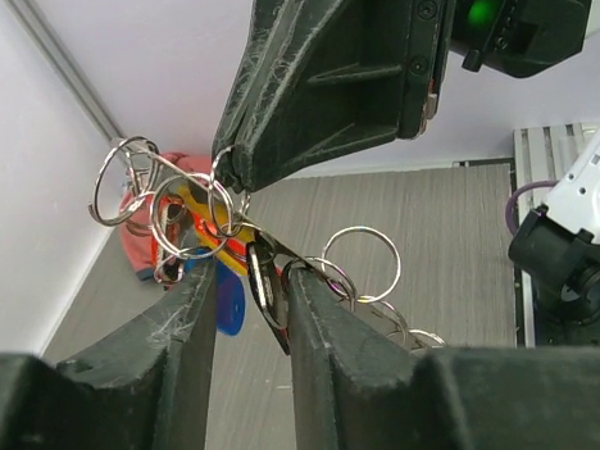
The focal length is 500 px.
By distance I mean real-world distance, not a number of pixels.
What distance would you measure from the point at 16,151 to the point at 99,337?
0.335 metres

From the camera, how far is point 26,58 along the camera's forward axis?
80.1 cm

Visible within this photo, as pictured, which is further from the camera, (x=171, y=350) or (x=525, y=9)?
(x=525, y=9)

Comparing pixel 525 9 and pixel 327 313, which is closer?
pixel 327 313

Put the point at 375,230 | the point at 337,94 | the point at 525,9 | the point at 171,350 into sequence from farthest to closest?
the point at 375,230
the point at 525,9
the point at 337,94
the point at 171,350

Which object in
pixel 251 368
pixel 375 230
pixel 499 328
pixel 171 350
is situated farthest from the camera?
pixel 375 230

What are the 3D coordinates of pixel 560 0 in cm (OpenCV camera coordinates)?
(12.8, -11.1, 25.5)

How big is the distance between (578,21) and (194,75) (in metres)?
0.673

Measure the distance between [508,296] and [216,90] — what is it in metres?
0.557

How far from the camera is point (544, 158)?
747 millimetres

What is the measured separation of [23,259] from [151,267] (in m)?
0.217

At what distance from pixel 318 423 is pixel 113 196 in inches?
39.10

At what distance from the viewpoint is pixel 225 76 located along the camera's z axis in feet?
2.713

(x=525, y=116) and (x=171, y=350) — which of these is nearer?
(x=171, y=350)

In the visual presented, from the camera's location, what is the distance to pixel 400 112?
181 millimetres

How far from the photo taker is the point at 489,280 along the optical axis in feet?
2.128

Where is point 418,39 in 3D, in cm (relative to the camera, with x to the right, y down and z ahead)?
(4.0, -6.3, 17.2)

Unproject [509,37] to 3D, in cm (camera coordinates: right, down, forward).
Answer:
(10.6, -9.5, 26.1)

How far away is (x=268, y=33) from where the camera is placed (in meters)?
0.141

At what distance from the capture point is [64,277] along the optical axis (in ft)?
2.861

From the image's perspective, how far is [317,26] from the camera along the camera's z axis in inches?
5.37

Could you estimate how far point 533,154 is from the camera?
75.8 centimetres

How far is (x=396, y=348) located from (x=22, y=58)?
0.907 metres
